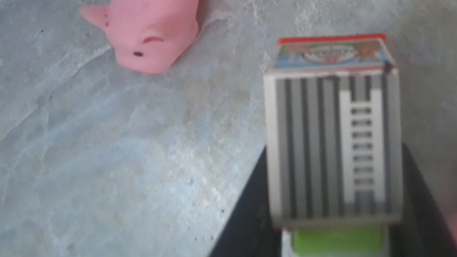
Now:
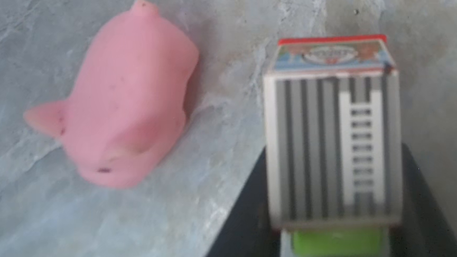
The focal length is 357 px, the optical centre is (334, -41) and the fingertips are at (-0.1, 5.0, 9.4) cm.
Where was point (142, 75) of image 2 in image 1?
out of view
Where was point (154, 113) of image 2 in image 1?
[175, 13]
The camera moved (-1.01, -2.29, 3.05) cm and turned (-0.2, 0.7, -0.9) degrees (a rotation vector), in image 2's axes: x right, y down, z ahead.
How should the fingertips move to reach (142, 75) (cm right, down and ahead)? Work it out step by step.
In image 1: out of view, so can't triangulate
Depth by eye: about 9.8 cm
Right of the camera: about -5.3 cm
Down from the camera: about 3.0 cm
From the fingertips = (right, down, depth) - fingertips = (-5.3, 3.0, 9.8) - (-0.1, 5.0, 9.4) = (-5.2, -2.0, 0.4) cm
If I closed now, would that point be between the fingertips? no
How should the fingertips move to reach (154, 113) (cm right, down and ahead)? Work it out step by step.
In image 1: (175, 13)
Lens distortion: small
With the camera's turn undone = (175, 13) rotated by (0.2, -0.7, 0.9) degrees = (169, 9)
Parallax in y = 9 - 113 = -104 px
Pixels from centre = 9 - (-41) = 50 px
Depth = (focal length * move down - pixels from centre * move ahead) / parallax = (357 * (-2.29) - 50 * 3.05) / (-104) = (-817.53 - 152.5) / (-104) = -970.03 / (-104) = 9.3 cm
Right of the camera: about -4.7 cm
Down from the camera: about 3.8 cm
From the fingertips = (right, down, depth) - fingertips = (-4.7, 3.8, 9.3) - (-0.1, 5.0, 9.4) = (-4.6, -1.2, -0.1) cm
If I closed now, would that point be between the fingertips? maybe
